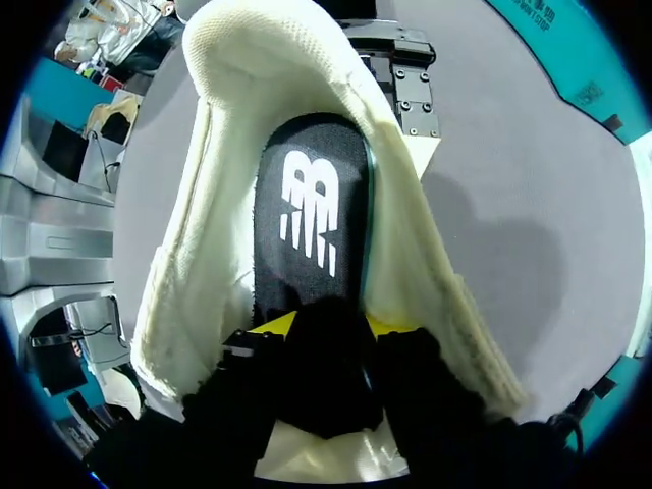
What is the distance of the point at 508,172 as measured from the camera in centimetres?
11.4

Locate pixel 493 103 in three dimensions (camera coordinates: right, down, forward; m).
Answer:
(0.137, -0.110, 0.117)

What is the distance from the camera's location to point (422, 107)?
0.091 meters

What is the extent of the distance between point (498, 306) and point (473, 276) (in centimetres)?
3.4

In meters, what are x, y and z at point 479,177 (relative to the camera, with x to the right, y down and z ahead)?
(0.103, -0.039, 0.119)

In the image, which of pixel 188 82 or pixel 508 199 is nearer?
pixel 508 199

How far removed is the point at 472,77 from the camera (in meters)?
0.121

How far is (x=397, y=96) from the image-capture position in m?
0.092

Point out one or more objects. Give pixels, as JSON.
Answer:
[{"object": "black insole", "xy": [311, 203]}]

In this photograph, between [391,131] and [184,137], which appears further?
[184,137]

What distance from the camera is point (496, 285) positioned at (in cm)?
11.2

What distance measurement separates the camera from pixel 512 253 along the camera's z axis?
0.363 feet

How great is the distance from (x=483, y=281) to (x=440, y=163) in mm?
85

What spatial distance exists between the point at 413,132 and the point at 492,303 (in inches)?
4.80

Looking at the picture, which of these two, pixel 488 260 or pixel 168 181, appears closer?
pixel 488 260

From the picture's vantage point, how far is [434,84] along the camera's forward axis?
0.128 metres

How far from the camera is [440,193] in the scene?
125 mm

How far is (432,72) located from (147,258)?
1.113 feet
